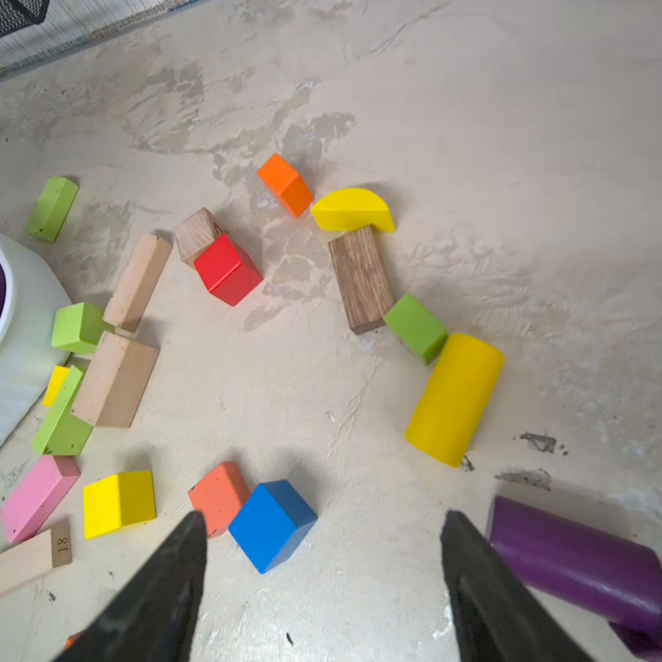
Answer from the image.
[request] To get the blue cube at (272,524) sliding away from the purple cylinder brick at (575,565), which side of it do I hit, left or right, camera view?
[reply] Right.
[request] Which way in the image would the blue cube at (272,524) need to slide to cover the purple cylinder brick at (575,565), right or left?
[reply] Right.
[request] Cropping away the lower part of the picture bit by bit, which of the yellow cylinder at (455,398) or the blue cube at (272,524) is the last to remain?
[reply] The yellow cylinder.
